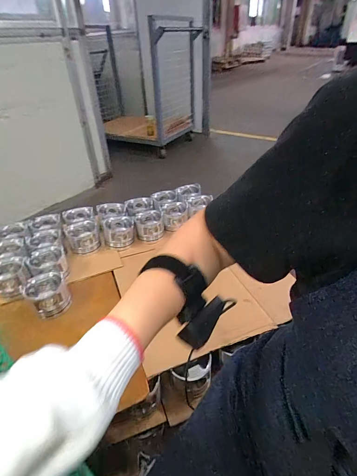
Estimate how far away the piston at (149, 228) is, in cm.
108.7
